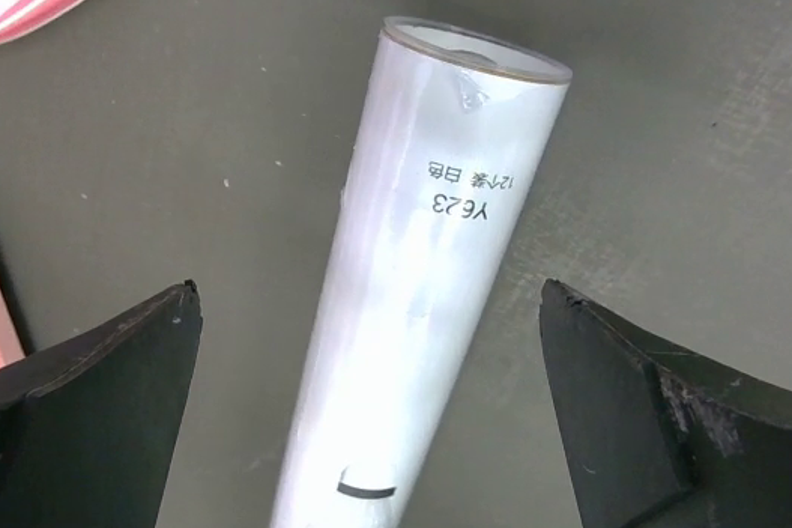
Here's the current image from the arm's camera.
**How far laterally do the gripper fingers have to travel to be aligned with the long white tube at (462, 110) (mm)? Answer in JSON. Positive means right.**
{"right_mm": 26}

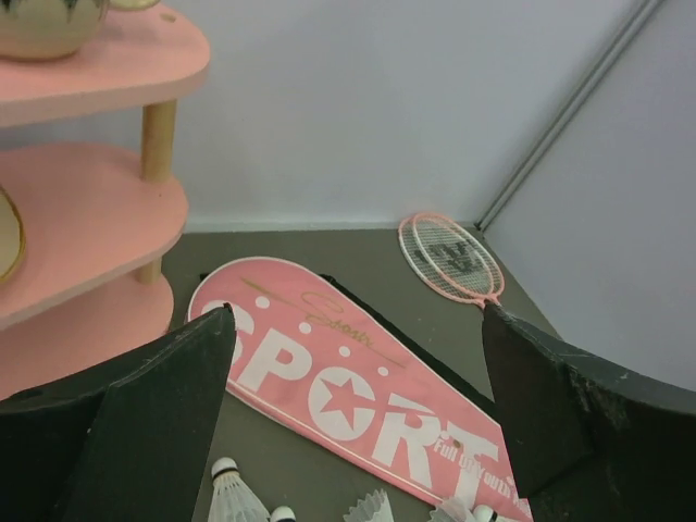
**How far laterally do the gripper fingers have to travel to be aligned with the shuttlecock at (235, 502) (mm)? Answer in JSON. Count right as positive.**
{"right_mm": -114}

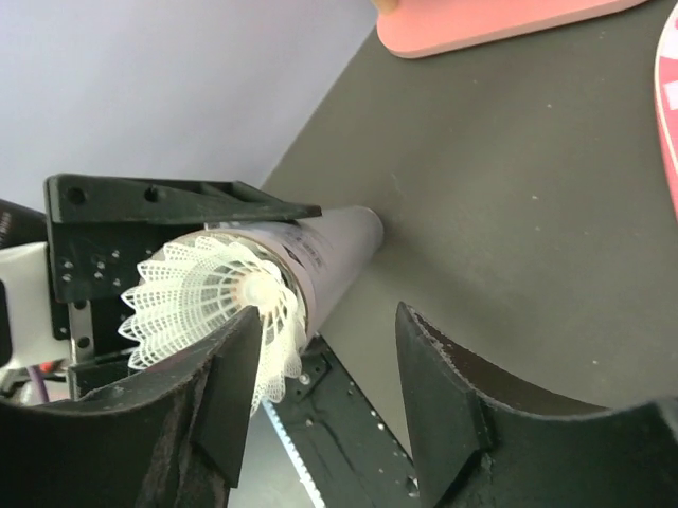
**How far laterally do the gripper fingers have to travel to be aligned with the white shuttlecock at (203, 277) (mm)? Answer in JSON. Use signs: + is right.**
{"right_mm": -49}

